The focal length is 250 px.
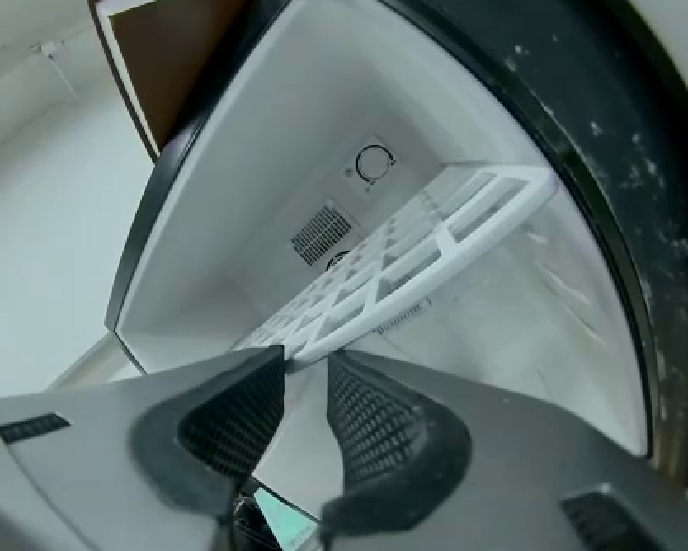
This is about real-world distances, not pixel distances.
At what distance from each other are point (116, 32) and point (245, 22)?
0.059 metres

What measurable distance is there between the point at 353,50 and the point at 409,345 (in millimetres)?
368

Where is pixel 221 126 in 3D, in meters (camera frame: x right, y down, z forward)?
(-0.061, -0.074, 0.101)

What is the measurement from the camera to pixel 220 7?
0.061 m

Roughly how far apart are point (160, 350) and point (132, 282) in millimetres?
128

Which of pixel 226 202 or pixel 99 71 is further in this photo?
pixel 99 71

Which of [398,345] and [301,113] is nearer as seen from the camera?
[301,113]

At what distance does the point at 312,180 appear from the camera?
300 millimetres

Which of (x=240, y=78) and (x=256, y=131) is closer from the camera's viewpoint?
(x=240, y=78)

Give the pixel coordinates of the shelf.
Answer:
(411, 246)

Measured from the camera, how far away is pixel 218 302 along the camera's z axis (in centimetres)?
35.8

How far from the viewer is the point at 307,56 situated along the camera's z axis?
0.094 meters

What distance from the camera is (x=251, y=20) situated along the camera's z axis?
7.1cm

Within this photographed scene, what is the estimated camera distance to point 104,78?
35.90 inches

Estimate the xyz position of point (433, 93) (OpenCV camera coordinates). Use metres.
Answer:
(0.041, -0.075, 0.087)

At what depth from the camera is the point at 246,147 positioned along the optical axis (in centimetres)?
13.3

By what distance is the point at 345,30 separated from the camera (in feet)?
0.254

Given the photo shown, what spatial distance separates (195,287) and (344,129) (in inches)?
10.69
